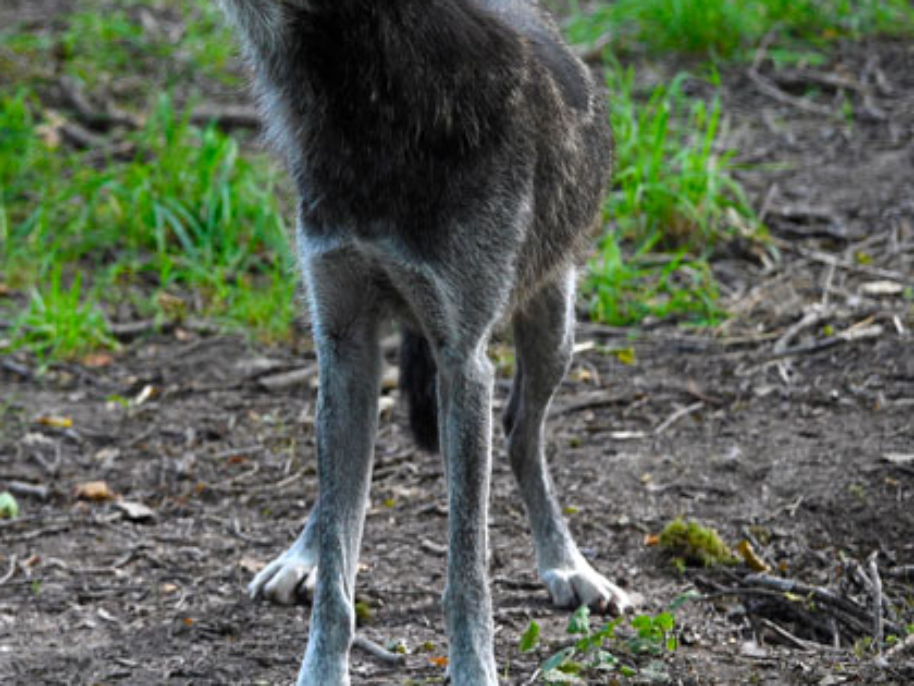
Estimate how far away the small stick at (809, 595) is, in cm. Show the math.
Opposite edges: (746, 574), (871, 623)
True span: about 29.4 cm
Span in pixels = sqrt((871 - 746)^2 + (623 - 574)^2) = 134 px
Focal length: about 3740 px
Depth = focal length * true span / span in pixels = 3740 * 29.4 / 134 = 820.6 cm
